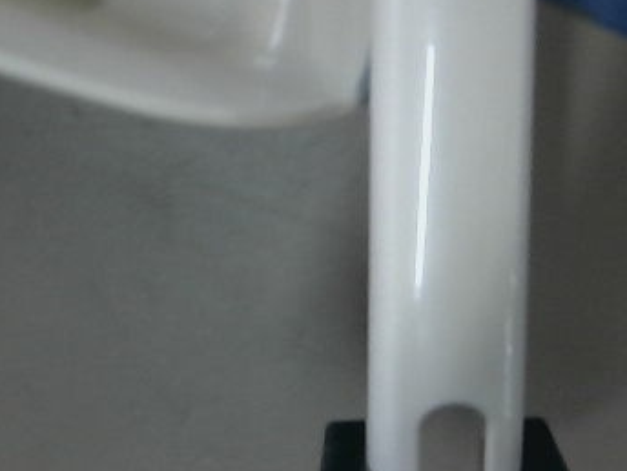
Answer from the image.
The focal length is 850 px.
Of point (84, 112) and the brush handle located at (445, 185), is the latter farther from the camera? -> No.
Between point (26, 48) and point (400, 325), what's closest to the camera? -> Point (400, 325).
For point (383, 148) and point (352, 444), which is farther from the camera? -> Point (352, 444).
Is point (188, 73) less than 7 centimetres out from the lens? -> No.
